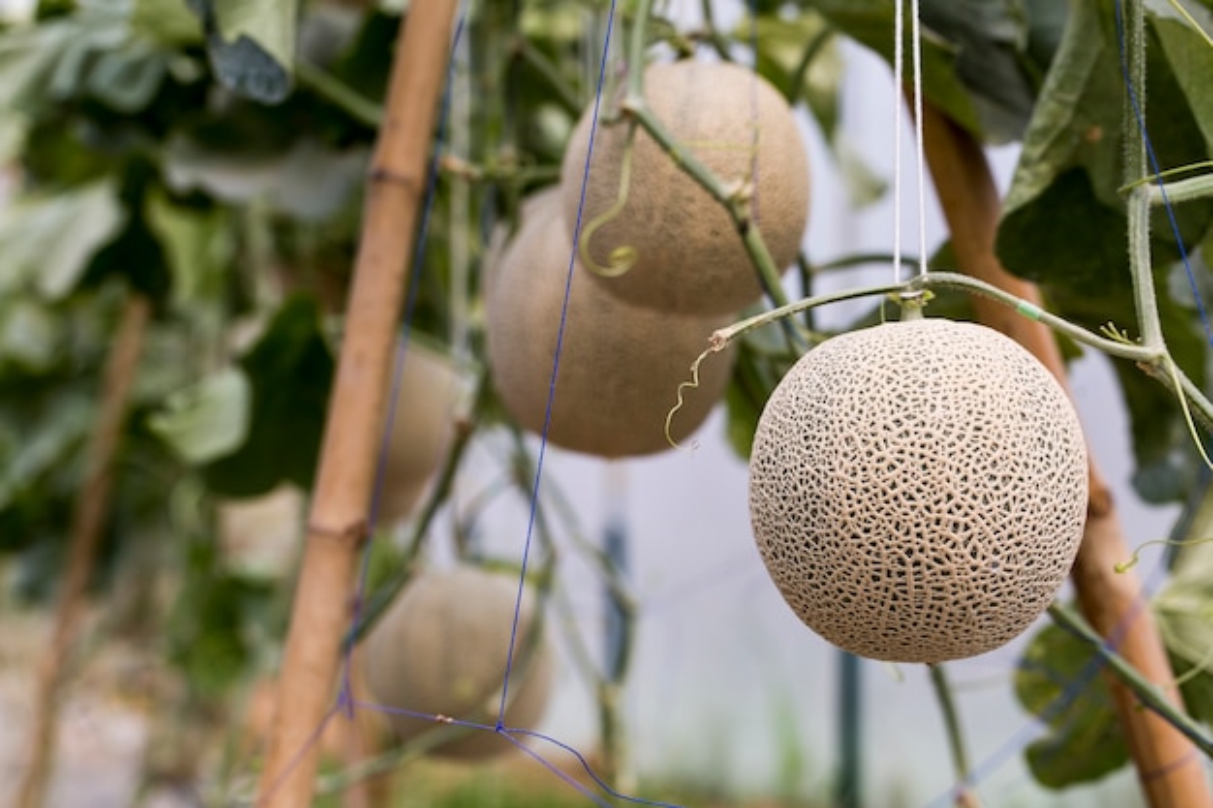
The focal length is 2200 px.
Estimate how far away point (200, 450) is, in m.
1.594
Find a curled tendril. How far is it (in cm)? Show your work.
Pixel: (609, 216)
Opposite edges: (601, 276), (632, 126)
Apparent span = √((632 - 601)² + (276 - 126)²) = 153 px
Real span ≈ 7.5 cm
Distance = focal length × real span / apparent span = 2200 × 7.5 / 153 = 107.8 cm
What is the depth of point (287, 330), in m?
1.580
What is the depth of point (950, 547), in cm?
85.8
